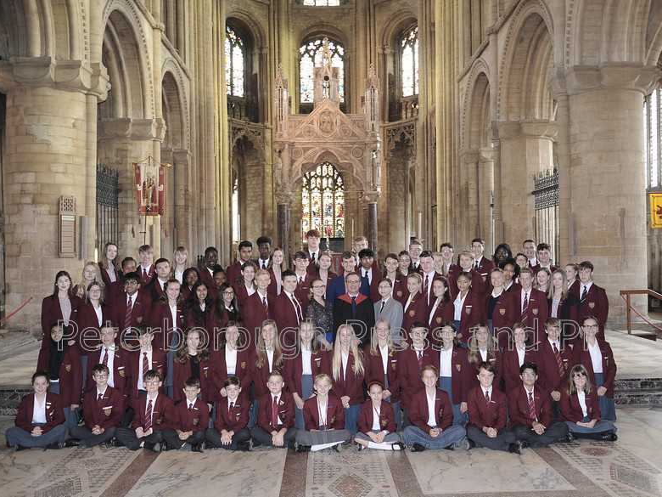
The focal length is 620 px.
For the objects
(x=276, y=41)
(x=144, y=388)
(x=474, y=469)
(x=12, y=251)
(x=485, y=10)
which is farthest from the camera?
(x=276, y=41)

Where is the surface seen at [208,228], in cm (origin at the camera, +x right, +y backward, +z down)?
(-394, -1994, -65)

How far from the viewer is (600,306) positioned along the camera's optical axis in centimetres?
671

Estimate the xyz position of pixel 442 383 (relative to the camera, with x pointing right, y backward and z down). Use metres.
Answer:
(1.06, -5.90, 1.28)

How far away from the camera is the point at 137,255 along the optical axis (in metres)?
13.8

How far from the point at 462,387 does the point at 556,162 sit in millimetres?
20870

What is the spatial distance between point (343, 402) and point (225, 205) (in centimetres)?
1856

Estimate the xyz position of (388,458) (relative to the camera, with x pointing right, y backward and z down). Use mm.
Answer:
(469, -5094, 1717)

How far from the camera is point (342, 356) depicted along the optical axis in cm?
569

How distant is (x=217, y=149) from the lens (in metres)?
22.9

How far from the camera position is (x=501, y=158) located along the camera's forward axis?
14972mm

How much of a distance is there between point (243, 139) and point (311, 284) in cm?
2350

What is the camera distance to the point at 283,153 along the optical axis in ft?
73.3

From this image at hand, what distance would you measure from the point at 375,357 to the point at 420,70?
69.0 ft

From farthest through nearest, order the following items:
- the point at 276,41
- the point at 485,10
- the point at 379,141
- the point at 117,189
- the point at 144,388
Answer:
the point at 276,41 > the point at 379,141 > the point at 485,10 > the point at 117,189 > the point at 144,388

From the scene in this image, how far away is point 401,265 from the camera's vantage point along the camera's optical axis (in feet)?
24.1

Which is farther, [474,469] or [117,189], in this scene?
[117,189]

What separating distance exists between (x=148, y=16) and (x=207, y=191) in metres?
7.25

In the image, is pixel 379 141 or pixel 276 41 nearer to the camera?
pixel 379 141

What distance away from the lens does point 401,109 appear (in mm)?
29560

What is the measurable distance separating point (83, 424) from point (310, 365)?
7.22ft

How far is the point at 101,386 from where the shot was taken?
18.0 ft

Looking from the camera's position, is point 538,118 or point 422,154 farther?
point 422,154
